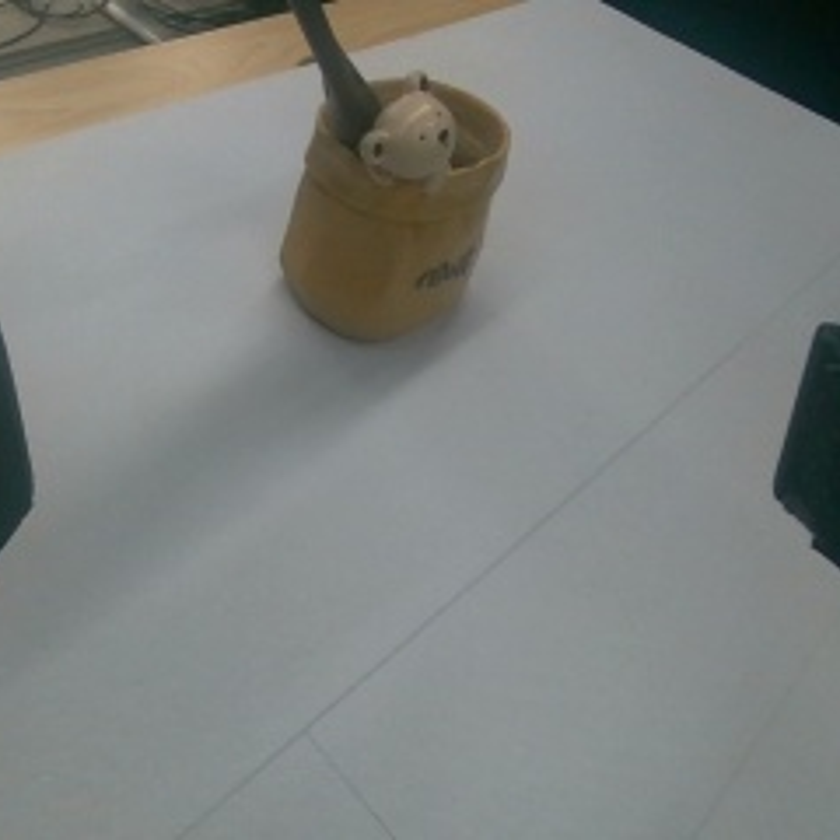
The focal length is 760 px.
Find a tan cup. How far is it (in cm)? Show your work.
Location: (383, 243)
Endpoints: (301, 182), (482, 236)
Apparent span = sqrt((482 - 301)**2 + (236 - 182)**2) = 189 px
Real span ~ 7.3 cm
Distance = focal length * real span / apparent span = 760 * 7.3 / 189 = 29.4 cm
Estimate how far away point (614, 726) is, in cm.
22.8
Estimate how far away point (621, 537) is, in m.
0.273
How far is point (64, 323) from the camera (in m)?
0.299
